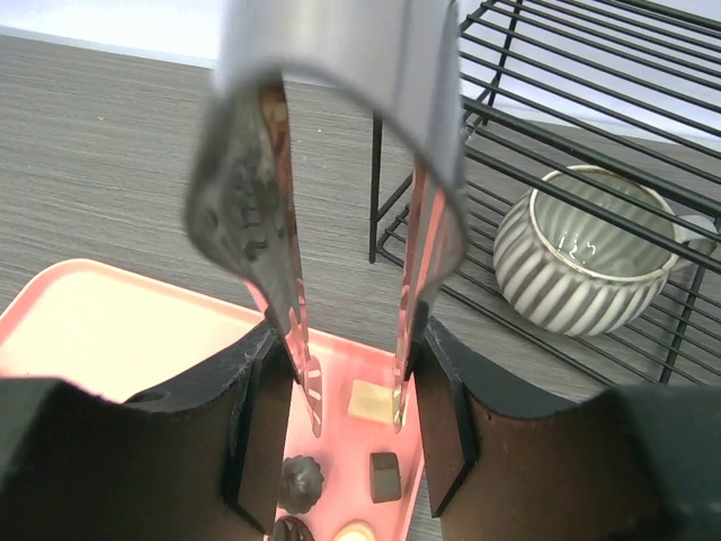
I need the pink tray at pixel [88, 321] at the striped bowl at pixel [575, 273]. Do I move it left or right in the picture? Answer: right
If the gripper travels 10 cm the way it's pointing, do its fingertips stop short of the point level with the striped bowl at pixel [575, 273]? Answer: nope
